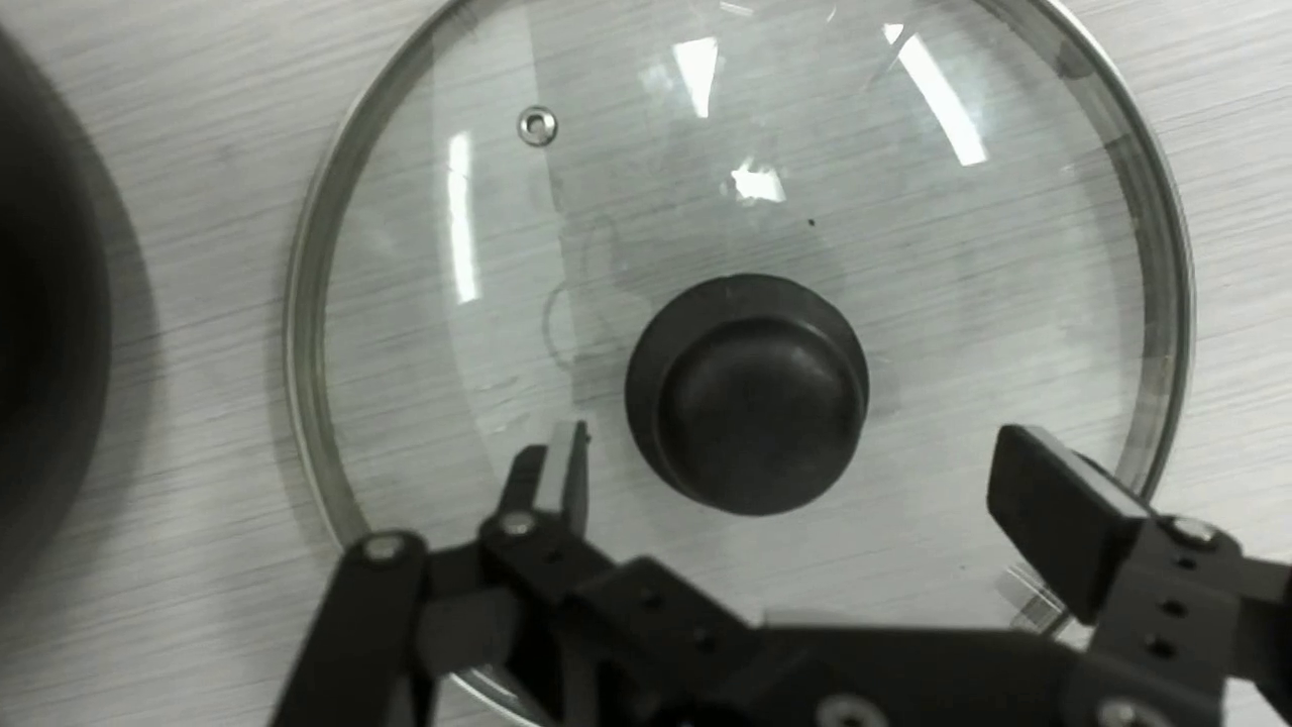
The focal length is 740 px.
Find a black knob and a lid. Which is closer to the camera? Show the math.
Black knob: pixel (747, 390), depth ≈ 17.3 cm
Lid: pixel (769, 233), depth ≈ 21.6 cm
Comparison: 17.3 < 21.6
Closer to the camera: black knob
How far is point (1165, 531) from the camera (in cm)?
11.6
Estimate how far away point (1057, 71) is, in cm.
20.7
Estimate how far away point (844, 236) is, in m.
0.216
